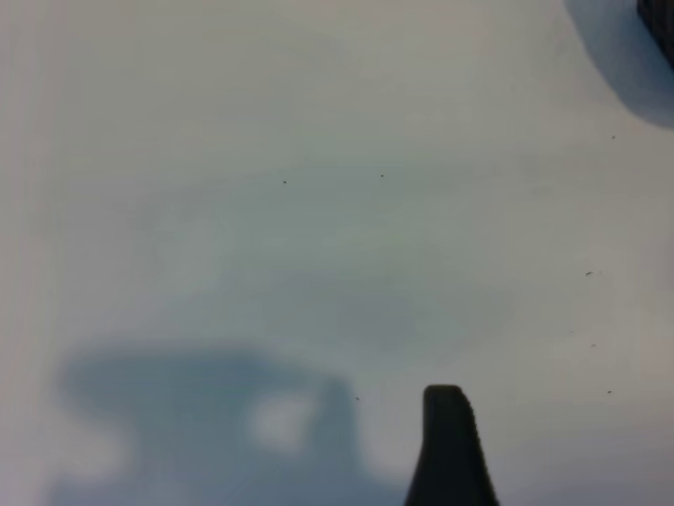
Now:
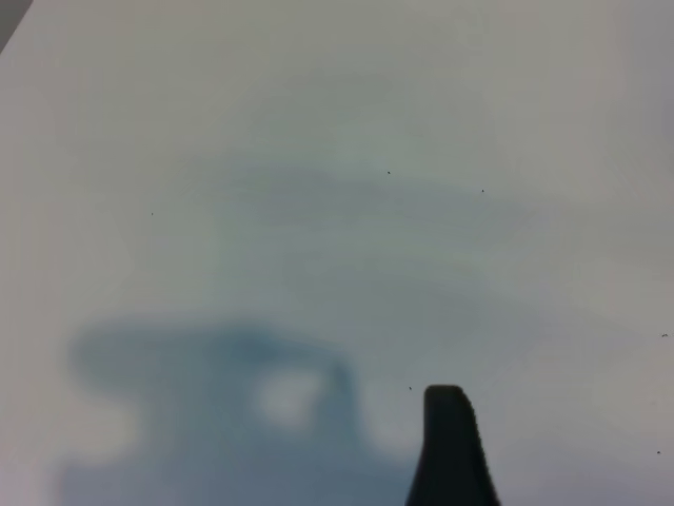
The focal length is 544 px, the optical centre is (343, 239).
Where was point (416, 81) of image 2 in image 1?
[286, 67]
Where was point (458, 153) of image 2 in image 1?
[348, 128]
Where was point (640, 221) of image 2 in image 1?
[541, 144]
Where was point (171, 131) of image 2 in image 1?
[49, 192]
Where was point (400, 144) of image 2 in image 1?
[288, 136]
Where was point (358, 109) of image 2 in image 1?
[236, 112]
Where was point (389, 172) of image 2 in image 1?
[284, 168]
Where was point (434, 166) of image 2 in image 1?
[328, 148]
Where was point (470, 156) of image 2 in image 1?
[360, 128]
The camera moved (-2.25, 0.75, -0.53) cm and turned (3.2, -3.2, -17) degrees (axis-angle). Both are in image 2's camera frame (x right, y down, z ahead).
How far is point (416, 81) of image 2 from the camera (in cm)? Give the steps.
Same point in image 1: (286, 67)
Lens distortion: small
Corrected for the turn = (286, 67) rotated by (-3.2, 3.2, 17) degrees = (364, 95)
Parallax in x = 364 - 416 = -52 px
Pixels from centre = 364 - 343 = 21 px
Depth = (focal length · move right - pixels from centre · move ahead) / parallax = (544 · (-2.25) - 21 · (-0.53)) / (-52) = (-1224 - (-11.13)) / (-52) = -1212.87 / (-52) = 23.3 cm
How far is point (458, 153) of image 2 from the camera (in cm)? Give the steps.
Same point in image 1: (348, 128)
Lens distortion: small
Corrected for the turn = (348, 128) rotated by (-3.2, 3.2, 17) degrees = (405, 169)
Parallax in x = 405 - 458 = -53 px
Pixels from centre = 405 - 343 = 62 px
Depth = (focal length · move right - pixels from centre · move ahead) / parallax = (544 · (-2.25) - 62 · (-0.53)) / (-53) = (-1224 - (-32.86)) / (-53) = -1191.14 / (-53) = 22.5 cm
